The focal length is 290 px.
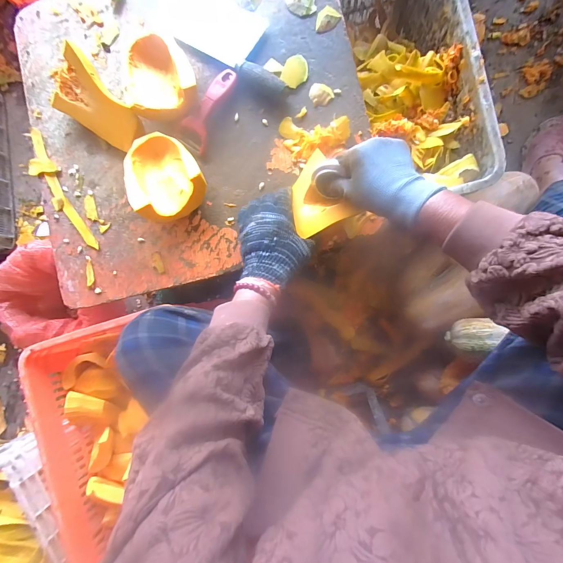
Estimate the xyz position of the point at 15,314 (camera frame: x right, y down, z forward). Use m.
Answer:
(-0.656, 0.081, 0.719)

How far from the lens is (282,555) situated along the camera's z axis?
0.565 ft

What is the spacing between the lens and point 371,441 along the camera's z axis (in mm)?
310

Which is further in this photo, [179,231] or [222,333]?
[179,231]

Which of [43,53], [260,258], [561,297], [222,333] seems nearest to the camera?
[561,297]

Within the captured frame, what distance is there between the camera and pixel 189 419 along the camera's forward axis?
25.4 cm

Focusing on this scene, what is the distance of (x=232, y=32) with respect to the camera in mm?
480

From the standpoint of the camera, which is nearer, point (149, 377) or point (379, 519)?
point (379, 519)

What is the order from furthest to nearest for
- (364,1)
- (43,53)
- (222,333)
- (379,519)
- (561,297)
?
(364,1), (43,53), (222,333), (561,297), (379,519)

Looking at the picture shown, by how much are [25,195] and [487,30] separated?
1.34 m

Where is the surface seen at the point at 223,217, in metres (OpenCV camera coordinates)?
(-0.097, -0.106, 0.489)

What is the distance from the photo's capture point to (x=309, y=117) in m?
0.47

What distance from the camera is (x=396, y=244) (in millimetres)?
670

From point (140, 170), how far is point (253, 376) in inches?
14.75

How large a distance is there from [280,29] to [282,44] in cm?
2.7

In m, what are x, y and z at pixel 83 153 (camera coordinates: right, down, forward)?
(-0.357, -0.230, 0.526)

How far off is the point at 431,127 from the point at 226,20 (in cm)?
39.4

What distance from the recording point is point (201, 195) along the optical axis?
0.46m

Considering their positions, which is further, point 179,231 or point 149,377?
point 179,231

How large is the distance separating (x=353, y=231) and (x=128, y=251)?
0.39 m

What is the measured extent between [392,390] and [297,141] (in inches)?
24.70

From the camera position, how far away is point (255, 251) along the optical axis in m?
0.41

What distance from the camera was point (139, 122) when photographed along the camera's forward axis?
19.14 inches
